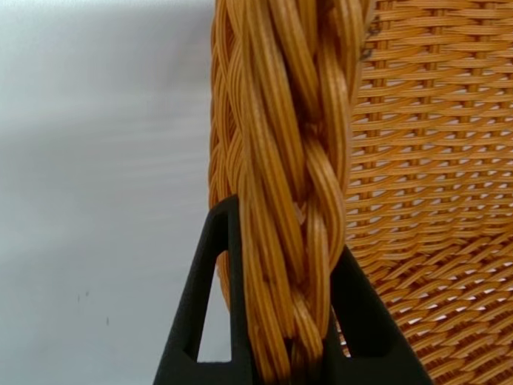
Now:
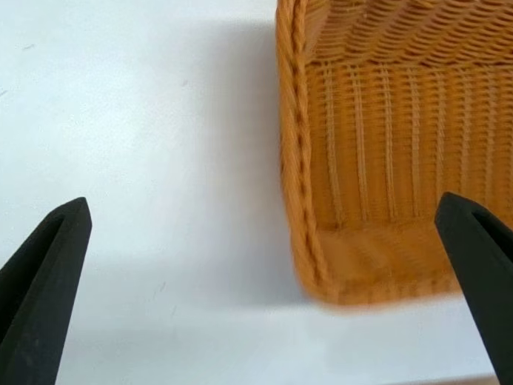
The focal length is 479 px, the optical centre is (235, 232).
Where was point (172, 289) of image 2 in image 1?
[97, 299]
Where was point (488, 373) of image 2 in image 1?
hidden
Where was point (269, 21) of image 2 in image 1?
out of view
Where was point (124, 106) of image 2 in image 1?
out of view
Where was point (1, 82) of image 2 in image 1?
out of view
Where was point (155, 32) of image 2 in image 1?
out of view
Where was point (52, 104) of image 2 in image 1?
out of view
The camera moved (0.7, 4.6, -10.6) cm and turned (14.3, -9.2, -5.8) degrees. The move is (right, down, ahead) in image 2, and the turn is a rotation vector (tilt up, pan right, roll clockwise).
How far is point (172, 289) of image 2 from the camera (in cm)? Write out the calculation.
Match in image 1: (97, 299)
Lens distortion: small
Without the rotation = (97, 299) rotated by (-14.3, 9.2, 5.8) degrees = (159, 412)
Shift in y = 412 − 289 = 123 px
Pixels from centre = 412 − 232 = 180 px
Depth = (focal length × move down − pixels from centre × move ahead) / shift = (479 × 4.6 − 180 × (-10.6)) / 123 = (2203.4 − (-1908)) / 123 = 4111.4 / 123 = 33.4 cm
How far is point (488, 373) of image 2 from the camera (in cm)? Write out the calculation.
Match in image 1: hidden, so can't triangulate
Estimated depth ≈ 40.8 cm
